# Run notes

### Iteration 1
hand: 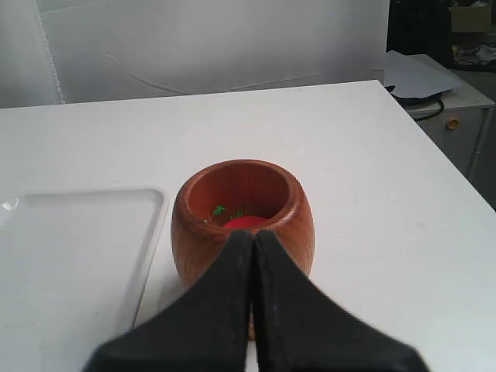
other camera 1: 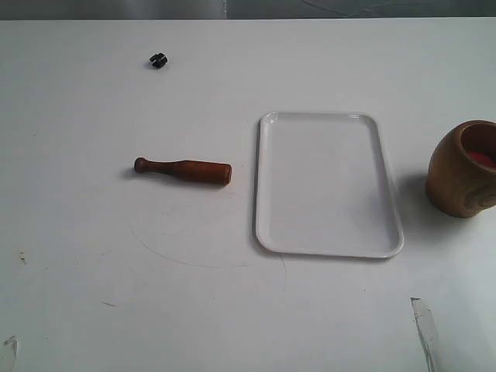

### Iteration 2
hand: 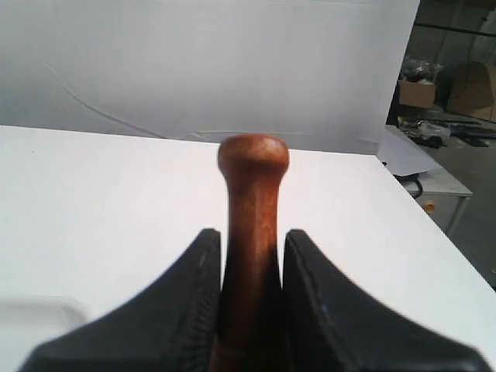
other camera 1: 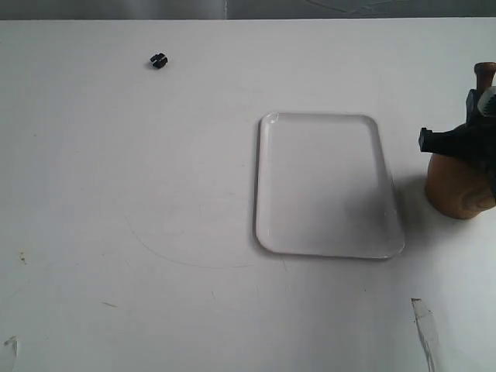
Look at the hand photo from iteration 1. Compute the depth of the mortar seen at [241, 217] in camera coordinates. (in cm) 29.6 cm
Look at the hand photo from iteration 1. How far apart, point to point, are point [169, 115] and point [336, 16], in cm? 37.3 cm
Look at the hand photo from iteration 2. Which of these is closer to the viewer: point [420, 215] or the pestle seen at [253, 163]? The pestle seen at [253, 163]
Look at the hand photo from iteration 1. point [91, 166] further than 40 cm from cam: Yes
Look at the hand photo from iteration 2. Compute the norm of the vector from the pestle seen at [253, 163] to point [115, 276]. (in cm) 24.4 cm
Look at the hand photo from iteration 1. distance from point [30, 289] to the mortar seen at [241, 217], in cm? 20.8 cm
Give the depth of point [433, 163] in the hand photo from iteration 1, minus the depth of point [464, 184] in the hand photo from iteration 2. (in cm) -221.2 cm
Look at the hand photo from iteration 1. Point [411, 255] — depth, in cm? 35.5 cm
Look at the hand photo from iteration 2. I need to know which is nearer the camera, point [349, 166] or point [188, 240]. Point [188, 240]
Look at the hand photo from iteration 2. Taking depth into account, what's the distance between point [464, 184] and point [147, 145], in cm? 272.0 cm
